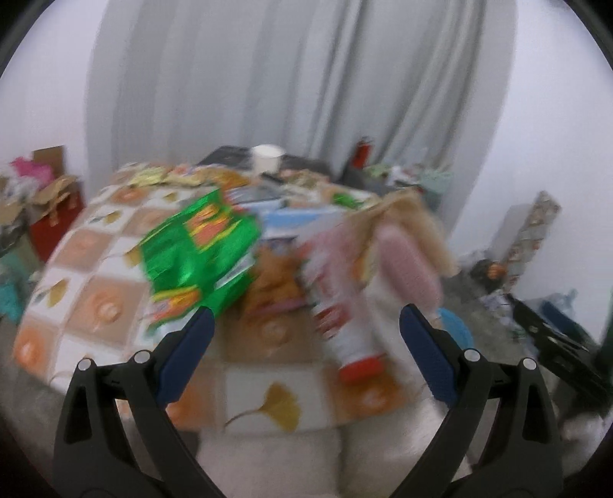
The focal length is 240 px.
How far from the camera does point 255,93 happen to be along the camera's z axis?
100.7 cm

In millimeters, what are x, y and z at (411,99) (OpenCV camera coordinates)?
(605, -855, 1092)

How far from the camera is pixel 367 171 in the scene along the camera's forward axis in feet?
4.155

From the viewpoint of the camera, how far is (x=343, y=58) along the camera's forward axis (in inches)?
34.42

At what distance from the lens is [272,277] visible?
27.3 cm

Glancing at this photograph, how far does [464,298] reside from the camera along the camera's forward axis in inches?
45.87

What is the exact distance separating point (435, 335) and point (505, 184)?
1692 millimetres

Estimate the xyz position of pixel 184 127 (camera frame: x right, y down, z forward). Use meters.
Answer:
(-0.668, -0.635, 1.038)

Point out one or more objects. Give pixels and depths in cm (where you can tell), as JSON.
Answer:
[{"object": "snack bag", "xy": [199, 253], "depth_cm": 26.1}, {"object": "low table", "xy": [96, 284]}]

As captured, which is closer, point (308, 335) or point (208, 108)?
point (308, 335)

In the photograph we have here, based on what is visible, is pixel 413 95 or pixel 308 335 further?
pixel 413 95

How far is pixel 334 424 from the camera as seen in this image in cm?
17.3

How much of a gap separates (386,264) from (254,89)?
118.6cm

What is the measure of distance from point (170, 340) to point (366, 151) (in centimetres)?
134.0

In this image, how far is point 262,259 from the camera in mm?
290

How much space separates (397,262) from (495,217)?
5.466 ft

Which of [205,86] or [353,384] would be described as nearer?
[353,384]

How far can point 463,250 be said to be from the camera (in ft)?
4.605
